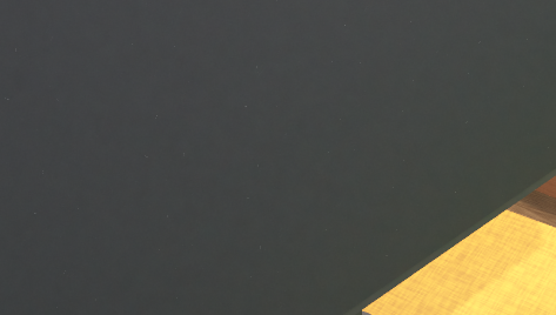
farther of the monitor at x=212, y=176 and pixel x=376, y=309 - Pixel x=376, y=309.
estimated depth of pixel x=480, y=61 - 66.0 centimeters.
farther target (pixel x=216, y=234, pixel x=296, y=303) - Pixel x=296, y=303.
greater camera distance (pixel x=283, y=210, pixel x=399, y=263) - Pixel x=399, y=263.
camera-to-pixel x=544, y=169 distance - 82.8 centimeters.
